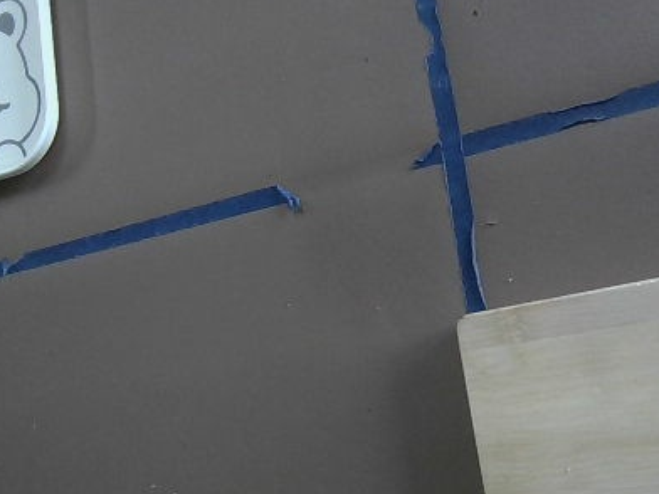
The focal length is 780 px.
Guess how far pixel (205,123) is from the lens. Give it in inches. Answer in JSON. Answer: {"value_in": 16.2}
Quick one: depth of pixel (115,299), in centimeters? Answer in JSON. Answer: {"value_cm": 42.7}
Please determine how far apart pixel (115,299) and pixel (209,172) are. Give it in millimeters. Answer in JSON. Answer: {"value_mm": 88}
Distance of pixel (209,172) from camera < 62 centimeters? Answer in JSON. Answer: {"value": true}
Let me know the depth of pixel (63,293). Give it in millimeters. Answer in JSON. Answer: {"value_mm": 444}
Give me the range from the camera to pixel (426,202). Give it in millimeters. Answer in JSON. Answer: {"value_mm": 354}
